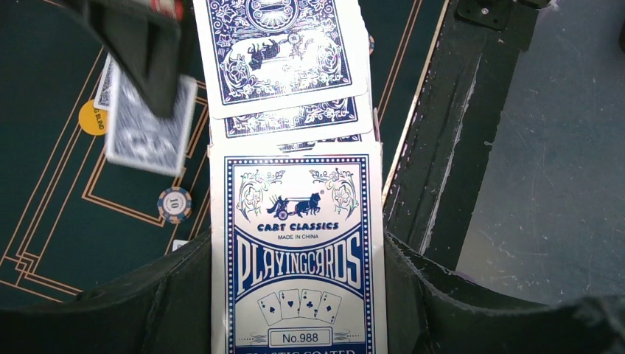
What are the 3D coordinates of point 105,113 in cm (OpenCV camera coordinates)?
(-26.8, -8.4, 39.6)

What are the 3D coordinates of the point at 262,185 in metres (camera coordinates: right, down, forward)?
(-0.020, 0.002, 0.118)

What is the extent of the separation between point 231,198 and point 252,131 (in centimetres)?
2.7

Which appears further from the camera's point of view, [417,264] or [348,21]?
[348,21]

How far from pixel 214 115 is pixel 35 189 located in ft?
1.339

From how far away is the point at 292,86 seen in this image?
12.6 cm

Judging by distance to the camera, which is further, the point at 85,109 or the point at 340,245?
the point at 85,109

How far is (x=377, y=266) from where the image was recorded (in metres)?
0.115

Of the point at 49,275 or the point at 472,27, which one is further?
the point at 472,27

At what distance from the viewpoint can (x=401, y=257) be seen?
0.105 metres

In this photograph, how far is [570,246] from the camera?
1.342 ft

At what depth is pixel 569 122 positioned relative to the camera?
0.430 metres

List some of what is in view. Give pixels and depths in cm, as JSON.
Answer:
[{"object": "yellow disc", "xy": [93, 118], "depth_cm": 39.6}]

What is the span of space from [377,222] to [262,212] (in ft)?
0.140

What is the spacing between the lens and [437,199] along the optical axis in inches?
16.06

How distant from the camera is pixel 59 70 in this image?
1.329ft

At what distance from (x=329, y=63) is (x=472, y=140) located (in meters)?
0.357

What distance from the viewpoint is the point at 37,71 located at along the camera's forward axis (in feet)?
1.325
